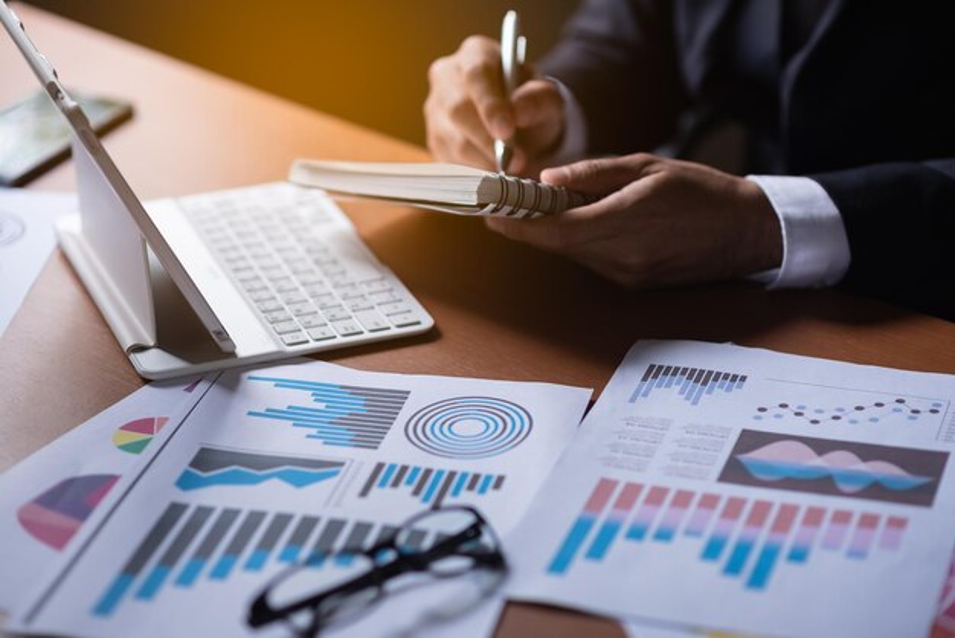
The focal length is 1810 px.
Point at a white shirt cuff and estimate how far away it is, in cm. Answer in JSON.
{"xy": [806, 234], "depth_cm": 112.7}
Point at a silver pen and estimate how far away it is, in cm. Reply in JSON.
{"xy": [510, 77], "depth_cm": 125.7}
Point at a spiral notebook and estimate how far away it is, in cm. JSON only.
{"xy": [438, 188], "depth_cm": 109.2}
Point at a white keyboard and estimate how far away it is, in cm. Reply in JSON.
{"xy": [302, 267], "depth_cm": 115.0}
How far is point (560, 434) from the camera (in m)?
0.979
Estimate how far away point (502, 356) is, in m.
1.063
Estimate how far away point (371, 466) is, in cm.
95.2
